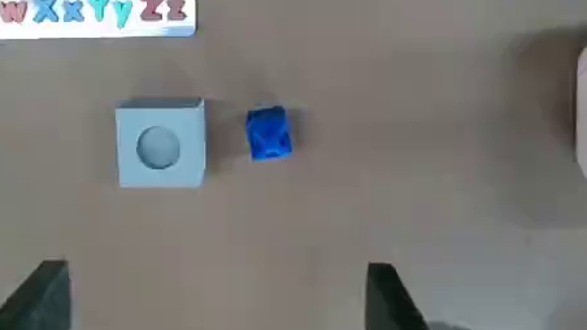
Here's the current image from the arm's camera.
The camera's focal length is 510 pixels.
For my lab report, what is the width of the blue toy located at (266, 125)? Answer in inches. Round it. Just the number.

2

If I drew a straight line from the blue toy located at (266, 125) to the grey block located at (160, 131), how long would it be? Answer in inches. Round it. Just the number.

5

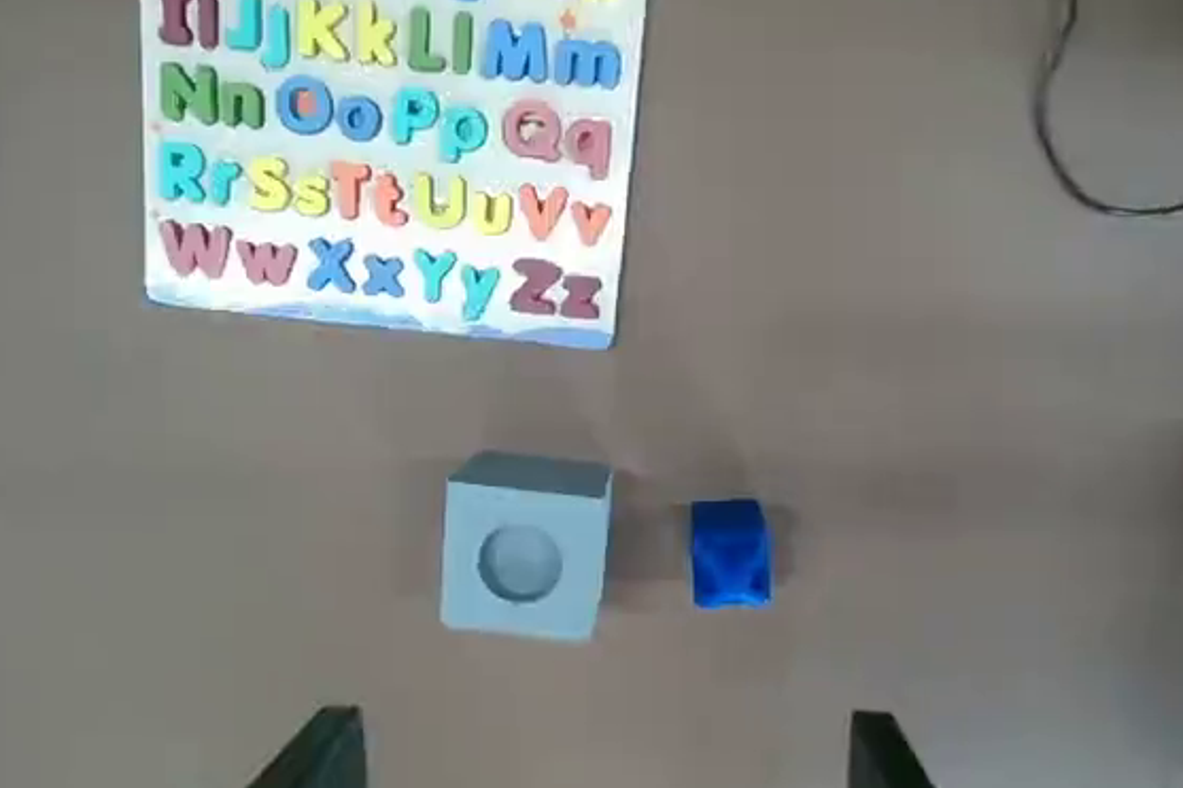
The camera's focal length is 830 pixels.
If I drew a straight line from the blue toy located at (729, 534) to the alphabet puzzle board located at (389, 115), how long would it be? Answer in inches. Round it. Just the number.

13

